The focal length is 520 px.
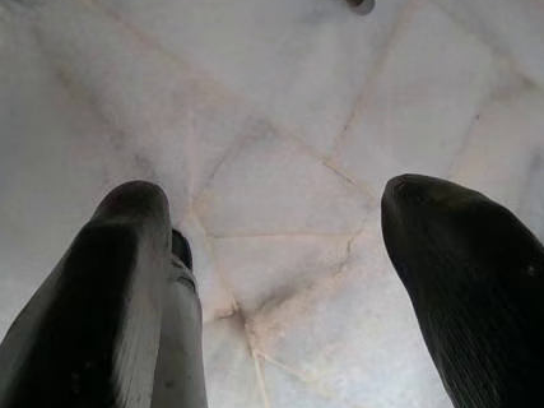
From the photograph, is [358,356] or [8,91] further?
[358,356]

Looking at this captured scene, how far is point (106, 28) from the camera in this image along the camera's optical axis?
0.609 metres

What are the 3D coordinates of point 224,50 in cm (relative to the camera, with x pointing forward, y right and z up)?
(63.5, -5.9, 19.5)

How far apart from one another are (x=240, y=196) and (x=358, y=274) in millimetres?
177

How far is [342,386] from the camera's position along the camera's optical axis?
660 millimetres

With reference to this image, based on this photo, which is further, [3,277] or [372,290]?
[372,290]

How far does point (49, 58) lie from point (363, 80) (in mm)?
399

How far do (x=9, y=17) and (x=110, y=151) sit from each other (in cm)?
20.9

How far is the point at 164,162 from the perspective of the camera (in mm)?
622

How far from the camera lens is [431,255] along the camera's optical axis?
84mm

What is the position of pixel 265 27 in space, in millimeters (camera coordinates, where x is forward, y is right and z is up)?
(644, -8, 226)

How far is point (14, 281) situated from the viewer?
1.946ft

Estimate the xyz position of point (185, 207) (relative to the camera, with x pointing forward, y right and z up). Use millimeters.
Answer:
(626, -106, -3)

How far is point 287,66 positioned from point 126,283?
614mm

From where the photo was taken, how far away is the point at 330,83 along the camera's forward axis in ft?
2.159

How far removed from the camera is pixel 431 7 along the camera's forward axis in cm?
68.5

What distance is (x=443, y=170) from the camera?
2.246 feet

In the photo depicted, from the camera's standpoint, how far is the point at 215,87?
63.3 cm

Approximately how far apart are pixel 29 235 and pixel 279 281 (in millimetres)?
307

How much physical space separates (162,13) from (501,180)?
48.9 cm
